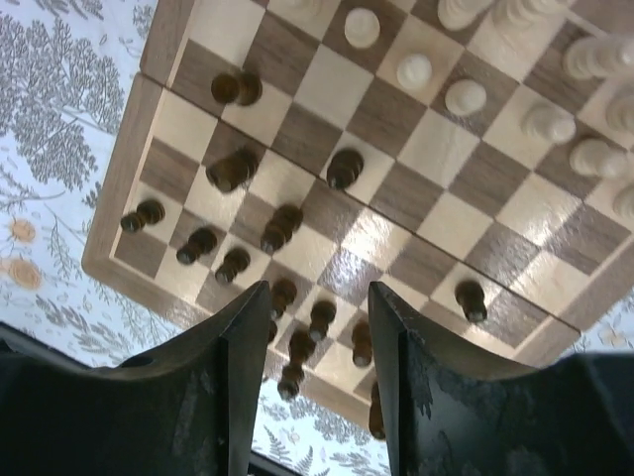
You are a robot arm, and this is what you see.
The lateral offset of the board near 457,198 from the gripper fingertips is 7.4 cm right.
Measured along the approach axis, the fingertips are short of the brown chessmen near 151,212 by 7.9 cm.
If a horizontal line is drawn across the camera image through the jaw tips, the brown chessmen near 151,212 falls above it.
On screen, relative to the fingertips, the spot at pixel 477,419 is lower.
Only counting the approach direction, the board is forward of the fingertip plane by 6.7 cm.
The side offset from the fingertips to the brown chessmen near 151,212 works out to 9.8 cm left.
